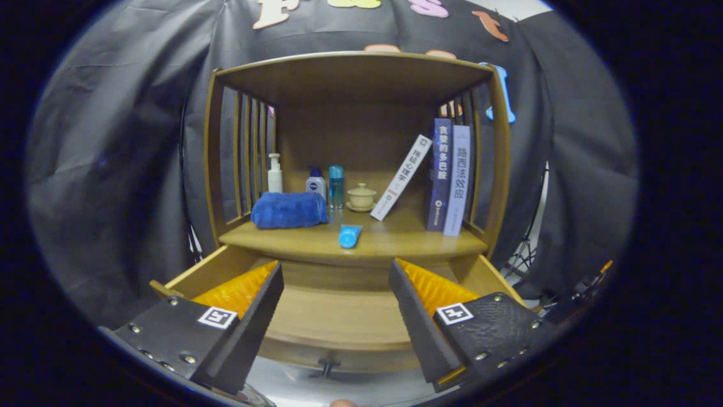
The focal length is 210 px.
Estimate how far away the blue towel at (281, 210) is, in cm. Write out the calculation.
Real size ~ 16.1 cm
Opposite edges: (252, 210), (326, 210)
Apparent size = 326 - 252 = 74 px
Depth = focal length * real size / apparent size = 210 * 16.1 / 74 = 45.7 cm
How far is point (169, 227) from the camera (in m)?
0.546
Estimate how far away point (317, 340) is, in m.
0.230
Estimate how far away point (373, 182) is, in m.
0.653
